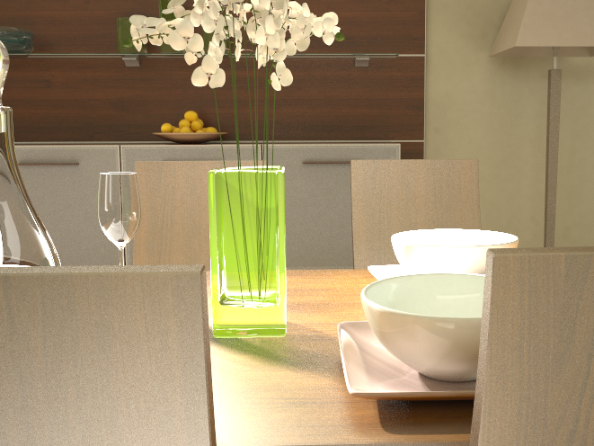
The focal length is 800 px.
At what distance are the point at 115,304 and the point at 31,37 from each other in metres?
3.47

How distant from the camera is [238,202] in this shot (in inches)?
46.1

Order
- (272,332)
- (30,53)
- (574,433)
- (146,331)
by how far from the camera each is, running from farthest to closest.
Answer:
(30,53), (272,332), (574,433), (146,331)

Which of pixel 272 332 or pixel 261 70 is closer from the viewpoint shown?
pixel 272 332

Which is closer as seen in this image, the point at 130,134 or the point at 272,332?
the point at 272,332

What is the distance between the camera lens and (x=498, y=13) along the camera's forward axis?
383 cm

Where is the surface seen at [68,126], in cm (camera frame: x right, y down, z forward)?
(-108, -46, 387)

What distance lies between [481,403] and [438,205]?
64.4 inches

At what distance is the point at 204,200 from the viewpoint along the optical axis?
7.10 ft

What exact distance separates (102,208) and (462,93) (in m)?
2.79

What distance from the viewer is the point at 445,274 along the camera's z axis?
108 centimetres

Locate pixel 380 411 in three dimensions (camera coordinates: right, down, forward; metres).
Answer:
(0.09, 0.21, 0.87)

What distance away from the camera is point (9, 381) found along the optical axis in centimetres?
50

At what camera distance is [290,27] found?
1200mm

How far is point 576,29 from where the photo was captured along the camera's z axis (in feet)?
10.9

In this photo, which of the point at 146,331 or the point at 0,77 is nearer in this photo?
the point at 146,331

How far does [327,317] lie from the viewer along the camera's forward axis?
1318mm

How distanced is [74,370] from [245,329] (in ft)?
2.30

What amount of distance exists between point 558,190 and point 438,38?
0.96 m

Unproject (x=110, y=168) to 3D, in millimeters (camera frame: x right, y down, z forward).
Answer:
(-815, -236, 3550)

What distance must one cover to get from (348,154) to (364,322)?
2.46 m

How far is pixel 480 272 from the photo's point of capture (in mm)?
1369

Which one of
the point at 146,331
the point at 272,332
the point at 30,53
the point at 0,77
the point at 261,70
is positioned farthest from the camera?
the point at 261,70
